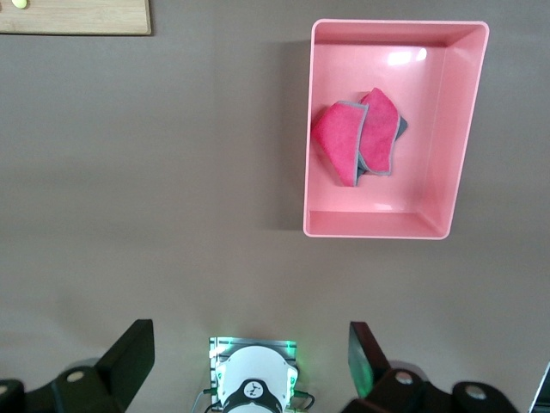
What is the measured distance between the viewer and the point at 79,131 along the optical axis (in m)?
0.60

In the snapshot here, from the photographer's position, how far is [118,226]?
0.66 meters

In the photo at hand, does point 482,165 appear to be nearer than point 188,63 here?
No

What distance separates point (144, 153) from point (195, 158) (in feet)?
0.31

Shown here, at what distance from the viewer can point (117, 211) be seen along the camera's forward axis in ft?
2.14

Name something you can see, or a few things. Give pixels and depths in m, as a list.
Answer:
- bin (464,128): 0.493 m

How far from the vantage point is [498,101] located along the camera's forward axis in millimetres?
567

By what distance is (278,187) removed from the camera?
2.063ft

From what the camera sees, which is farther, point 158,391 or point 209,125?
point 158,391

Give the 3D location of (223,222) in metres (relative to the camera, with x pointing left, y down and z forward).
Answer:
(0.106, 0.029, 0.654)

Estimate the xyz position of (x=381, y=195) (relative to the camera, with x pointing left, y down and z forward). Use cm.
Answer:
(-19.7, -2.3, 63.0)

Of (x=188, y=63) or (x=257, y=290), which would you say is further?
(x=257, y=290)

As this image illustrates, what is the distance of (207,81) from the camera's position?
1.868 ft

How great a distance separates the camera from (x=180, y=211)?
2.127ft

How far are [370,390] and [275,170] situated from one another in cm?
53.0

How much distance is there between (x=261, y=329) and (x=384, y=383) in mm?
670

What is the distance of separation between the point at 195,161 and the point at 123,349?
1.713ft

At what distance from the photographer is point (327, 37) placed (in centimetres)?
52.6
